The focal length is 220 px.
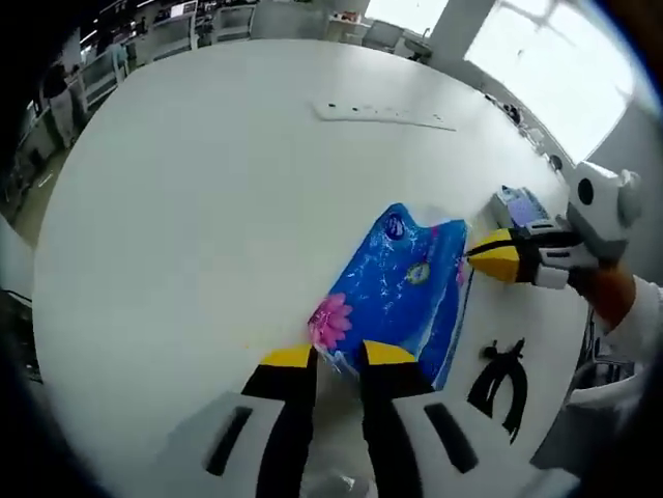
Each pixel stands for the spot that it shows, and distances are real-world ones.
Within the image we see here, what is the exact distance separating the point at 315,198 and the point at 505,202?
270 mm

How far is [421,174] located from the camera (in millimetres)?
234

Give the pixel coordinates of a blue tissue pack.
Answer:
(399,291)

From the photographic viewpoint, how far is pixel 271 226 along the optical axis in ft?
0.519

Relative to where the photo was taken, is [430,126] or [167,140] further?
[430,126]

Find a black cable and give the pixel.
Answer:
[497,378]

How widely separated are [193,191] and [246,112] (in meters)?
0.135

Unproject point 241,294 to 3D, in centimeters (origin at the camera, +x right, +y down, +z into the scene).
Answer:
(-6.3, 3.1, 13.1)

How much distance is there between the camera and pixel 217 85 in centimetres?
24.2

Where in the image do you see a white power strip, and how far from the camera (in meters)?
(383,114), 0.285 meters

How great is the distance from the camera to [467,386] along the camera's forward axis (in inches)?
5.28

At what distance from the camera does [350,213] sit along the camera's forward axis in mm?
181

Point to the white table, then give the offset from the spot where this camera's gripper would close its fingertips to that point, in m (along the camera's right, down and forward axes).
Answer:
(186, 206), offset (-0.122, -0.083, 0.022)

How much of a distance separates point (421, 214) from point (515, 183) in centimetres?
34.4

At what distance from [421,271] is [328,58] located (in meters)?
0.549

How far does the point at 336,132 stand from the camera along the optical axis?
23.1 cm

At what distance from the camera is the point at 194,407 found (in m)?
0.088

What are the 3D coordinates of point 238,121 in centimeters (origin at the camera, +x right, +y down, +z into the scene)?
(-11.6, -14.6, 20.6)

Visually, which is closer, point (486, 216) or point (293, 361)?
point (293, 361)

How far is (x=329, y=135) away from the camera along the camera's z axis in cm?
22.6
